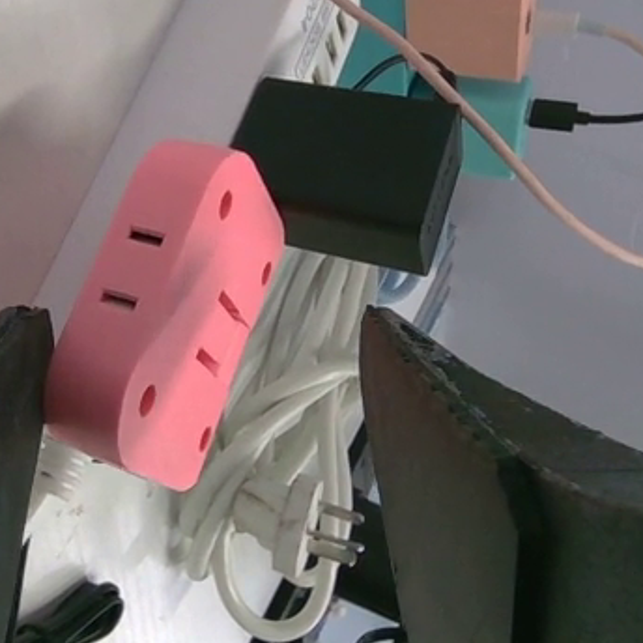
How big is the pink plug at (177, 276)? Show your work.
Physical size ≈ 5.9 cm
Opposite edges: (108, 462), (225, 149)
Apparent size = √((225 − 108)² + (462 − 149)²) = 334 px
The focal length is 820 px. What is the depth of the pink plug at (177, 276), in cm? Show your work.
Depth = focal length × physical size / apparent size = 820 × 5.9 / 334 = 14.5 cm
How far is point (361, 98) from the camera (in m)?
0.190
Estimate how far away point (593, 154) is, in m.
0.631
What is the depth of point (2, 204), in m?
0.173
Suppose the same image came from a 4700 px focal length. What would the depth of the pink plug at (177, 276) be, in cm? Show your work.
Depth = focal length × physical size / apparent size = 4700 × 5.9 / 334 = 83.0 cm
